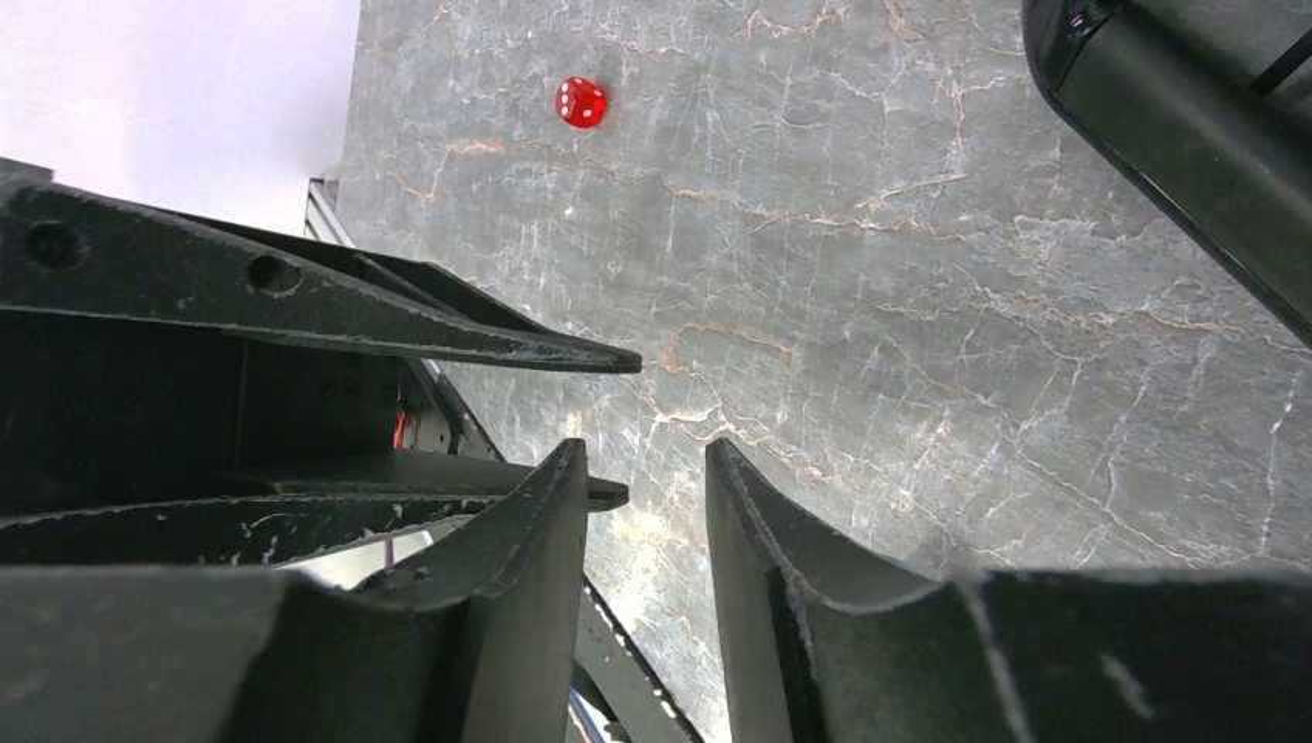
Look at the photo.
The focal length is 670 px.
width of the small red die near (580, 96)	2.3 cm
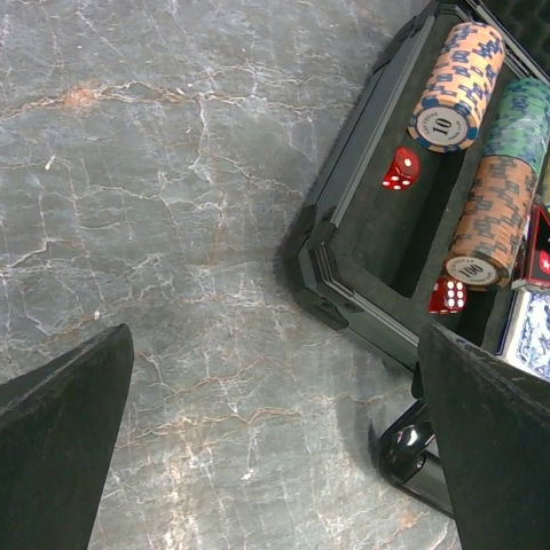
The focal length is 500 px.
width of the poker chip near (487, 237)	3.4 cm
